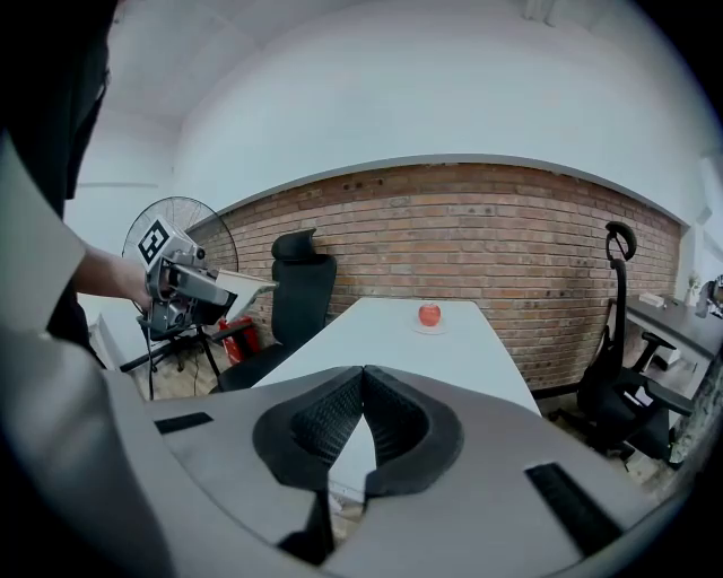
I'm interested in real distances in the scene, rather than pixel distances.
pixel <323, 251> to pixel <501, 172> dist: 1095 mm
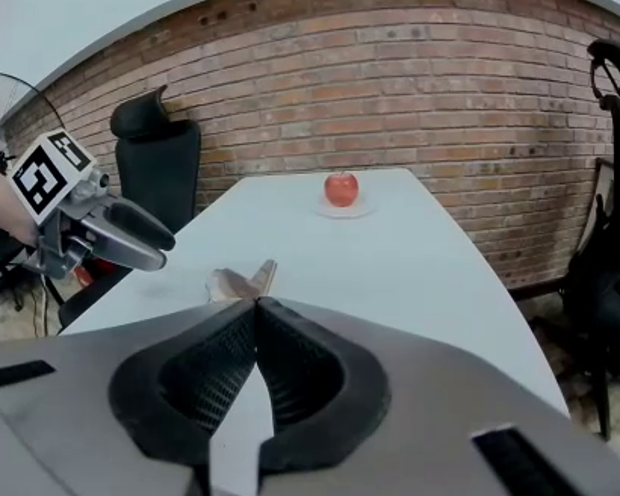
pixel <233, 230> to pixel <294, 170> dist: 447 mm
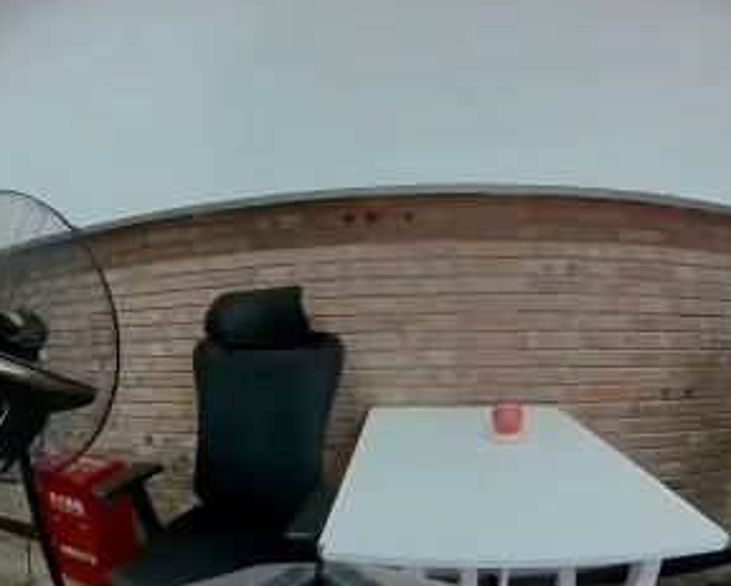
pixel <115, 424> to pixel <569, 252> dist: 1862 mm
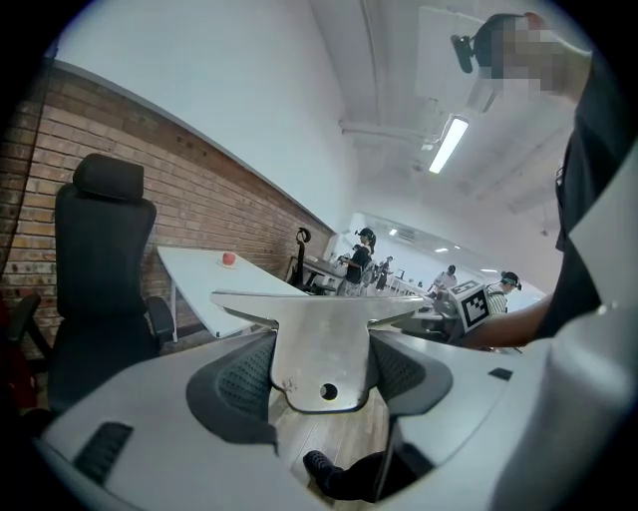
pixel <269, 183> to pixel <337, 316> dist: 1448 mm
